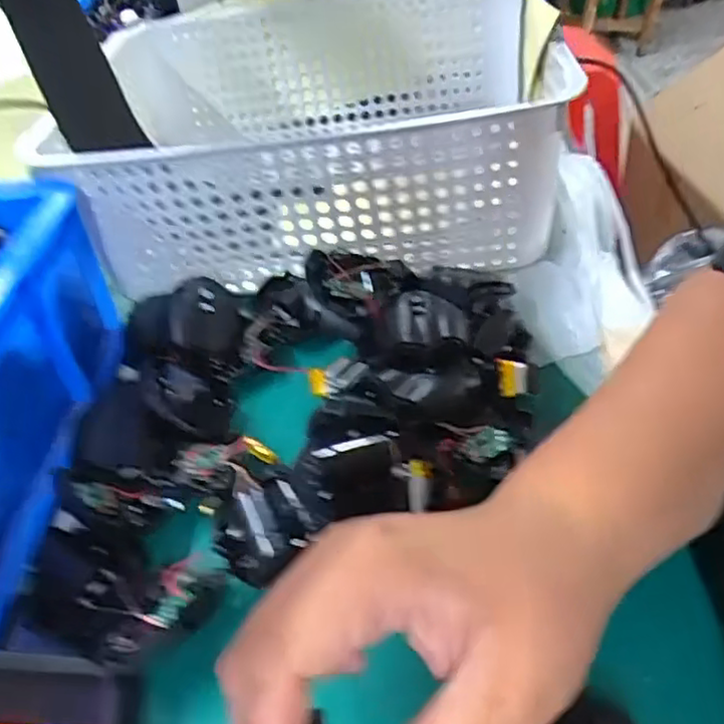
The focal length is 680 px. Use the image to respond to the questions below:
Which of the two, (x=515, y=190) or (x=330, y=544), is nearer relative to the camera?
(x=330, y=544)

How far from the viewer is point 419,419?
0.362 metres

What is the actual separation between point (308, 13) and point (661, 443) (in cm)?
47.7

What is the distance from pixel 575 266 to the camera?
0.457m

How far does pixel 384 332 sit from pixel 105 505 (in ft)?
0.576

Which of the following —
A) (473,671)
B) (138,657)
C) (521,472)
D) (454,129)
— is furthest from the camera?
(454,129)

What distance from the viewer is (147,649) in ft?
0.964

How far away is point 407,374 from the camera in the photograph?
376 millimetres

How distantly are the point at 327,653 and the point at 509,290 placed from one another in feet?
0.977

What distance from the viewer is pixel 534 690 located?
182mm

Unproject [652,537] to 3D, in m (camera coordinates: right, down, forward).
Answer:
(0.100, 0.060, 0.235)

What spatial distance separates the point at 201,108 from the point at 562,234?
0.364m

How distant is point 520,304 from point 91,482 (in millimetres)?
273

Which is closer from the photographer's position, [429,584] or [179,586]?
[429,584]

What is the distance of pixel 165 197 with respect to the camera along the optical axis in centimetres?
42.5

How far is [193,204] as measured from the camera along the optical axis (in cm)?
42.9

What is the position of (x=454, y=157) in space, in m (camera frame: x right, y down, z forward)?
(0.055, -0.122, 0.402)

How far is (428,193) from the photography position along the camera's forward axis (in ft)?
1.385

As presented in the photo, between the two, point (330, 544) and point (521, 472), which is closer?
point (330, 544)

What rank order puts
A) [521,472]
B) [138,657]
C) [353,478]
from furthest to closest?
[353,478] → [138,657] → [521,472]

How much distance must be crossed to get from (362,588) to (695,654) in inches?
6.22

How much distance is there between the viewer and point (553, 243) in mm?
466

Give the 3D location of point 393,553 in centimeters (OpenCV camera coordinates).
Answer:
(0.8, 5.2, 18.6)
